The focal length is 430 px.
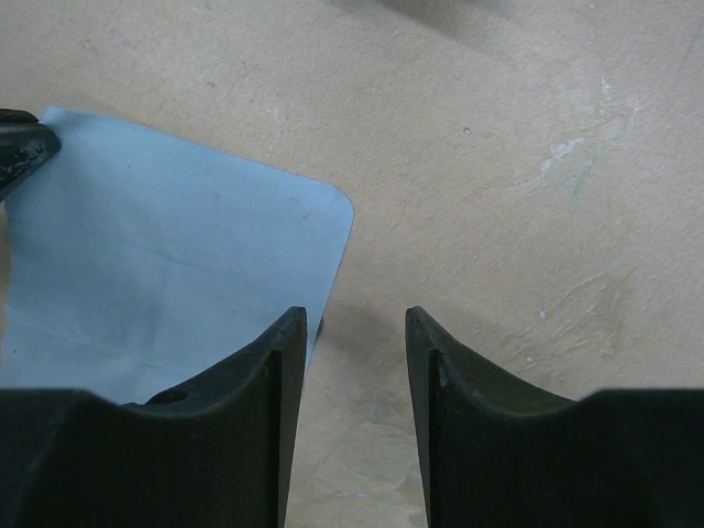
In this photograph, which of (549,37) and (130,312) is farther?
(130,312)

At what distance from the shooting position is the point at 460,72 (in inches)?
6.36

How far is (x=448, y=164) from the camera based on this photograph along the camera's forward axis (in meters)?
0.168

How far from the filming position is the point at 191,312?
186 millimetres

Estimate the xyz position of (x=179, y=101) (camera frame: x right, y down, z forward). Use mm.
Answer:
(-71, -67, 170)

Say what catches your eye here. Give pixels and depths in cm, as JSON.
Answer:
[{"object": "cloth", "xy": [176, 274], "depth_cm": 18.3}]

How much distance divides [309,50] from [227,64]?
33 millimetres

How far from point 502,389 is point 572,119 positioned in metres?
0.127

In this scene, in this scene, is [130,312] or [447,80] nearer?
[447,80]

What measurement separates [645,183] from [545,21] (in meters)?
0.072

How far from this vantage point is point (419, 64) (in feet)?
0.531

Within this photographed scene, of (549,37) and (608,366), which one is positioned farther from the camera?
(608,366)

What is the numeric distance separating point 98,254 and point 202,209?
0.051 meters

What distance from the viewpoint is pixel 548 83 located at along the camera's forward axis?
160 mm

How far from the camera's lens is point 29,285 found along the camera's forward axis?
0.188 metres

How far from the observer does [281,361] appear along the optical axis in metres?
0.098

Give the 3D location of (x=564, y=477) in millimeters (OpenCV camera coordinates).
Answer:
(20, 20, 42)

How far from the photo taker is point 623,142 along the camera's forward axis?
16.2 cm
